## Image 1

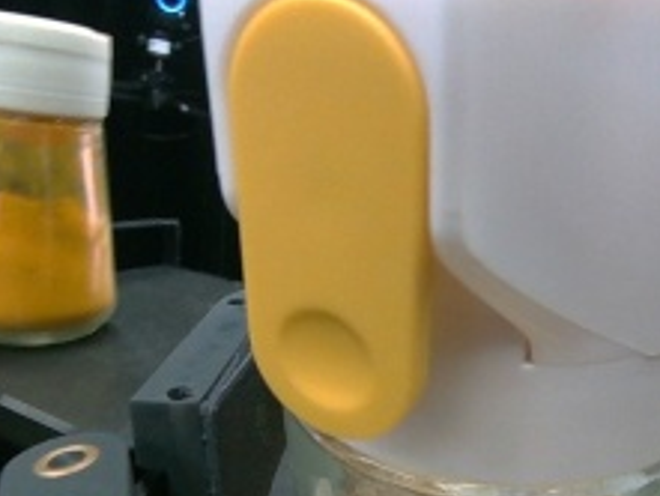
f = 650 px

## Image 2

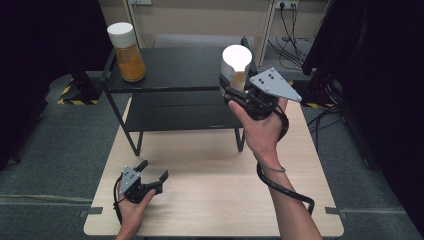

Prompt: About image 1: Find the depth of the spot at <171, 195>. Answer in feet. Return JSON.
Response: {"answer_ft": 4.6}

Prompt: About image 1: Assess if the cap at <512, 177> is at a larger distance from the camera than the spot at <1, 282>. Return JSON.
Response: {"answer": false}

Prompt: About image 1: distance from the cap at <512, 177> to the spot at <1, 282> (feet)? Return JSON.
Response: {"answer_ft": 0.9}

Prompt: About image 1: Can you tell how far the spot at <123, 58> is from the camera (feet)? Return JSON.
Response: {"answer_ft": 4.3}

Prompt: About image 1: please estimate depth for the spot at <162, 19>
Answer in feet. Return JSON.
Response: {"answer_ft": 4.3}

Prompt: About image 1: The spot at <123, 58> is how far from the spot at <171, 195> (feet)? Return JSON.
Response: {"answer_ft": 0.9}

